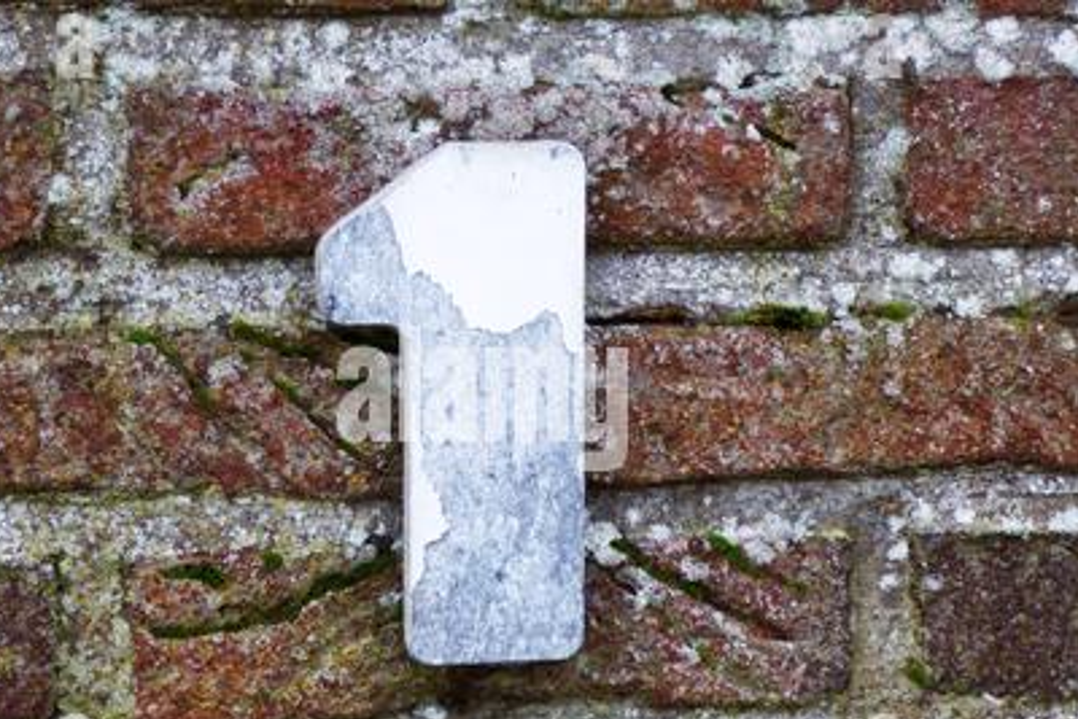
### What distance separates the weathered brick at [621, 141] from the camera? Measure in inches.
31.6 inches or so.

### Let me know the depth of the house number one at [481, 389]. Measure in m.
Close to 0.781 metres.

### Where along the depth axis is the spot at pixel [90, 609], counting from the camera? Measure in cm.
Its depth is about 80.2 centimetres.

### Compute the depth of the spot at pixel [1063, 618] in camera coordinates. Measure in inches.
The spot at pixel [1063, 618] sits about 32.5 inches away.

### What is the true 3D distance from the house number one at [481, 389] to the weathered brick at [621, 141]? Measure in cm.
It's about 8.7 centimetres.

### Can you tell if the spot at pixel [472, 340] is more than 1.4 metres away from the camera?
No

